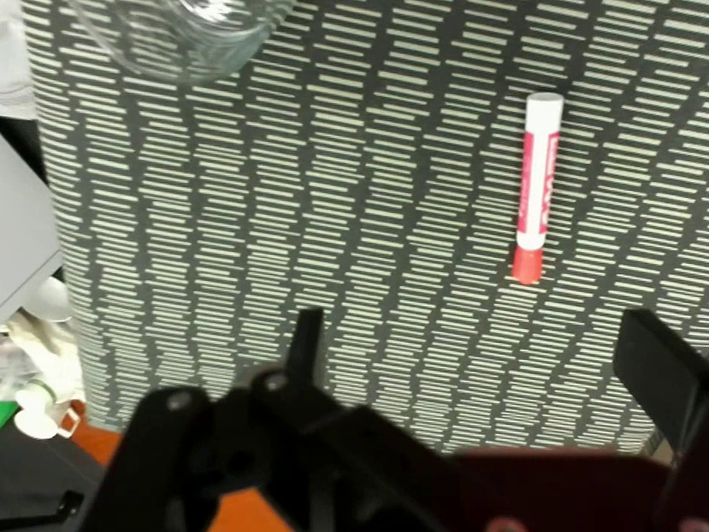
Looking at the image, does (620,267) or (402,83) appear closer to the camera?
(402,83)

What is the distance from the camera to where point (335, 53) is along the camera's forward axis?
293 mm

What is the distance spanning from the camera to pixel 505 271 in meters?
0.361

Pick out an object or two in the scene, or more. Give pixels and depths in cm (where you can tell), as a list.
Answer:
- clear cup [194,32]
- red-and-white pen [537,194]: 31.5 cm

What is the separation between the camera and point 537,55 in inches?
11.28

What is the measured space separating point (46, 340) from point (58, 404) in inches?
7.80

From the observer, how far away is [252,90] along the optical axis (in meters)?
0.307

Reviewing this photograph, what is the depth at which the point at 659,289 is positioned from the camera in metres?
0.357

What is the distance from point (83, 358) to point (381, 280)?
9.57 inches

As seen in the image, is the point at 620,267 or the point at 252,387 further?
the point at 620,267

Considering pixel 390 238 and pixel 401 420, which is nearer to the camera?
pixel 390 238

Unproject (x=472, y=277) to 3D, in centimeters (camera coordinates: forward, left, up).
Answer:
(36.6, -8.0, -0.8)

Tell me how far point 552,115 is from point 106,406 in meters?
0.401

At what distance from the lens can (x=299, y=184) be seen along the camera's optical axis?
0.337 m

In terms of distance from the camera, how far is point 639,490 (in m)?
0.086

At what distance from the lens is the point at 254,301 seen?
0.387 m

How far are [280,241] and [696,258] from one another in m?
0.269

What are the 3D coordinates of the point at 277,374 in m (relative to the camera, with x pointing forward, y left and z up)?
(0.117, 0.017, -0.023)
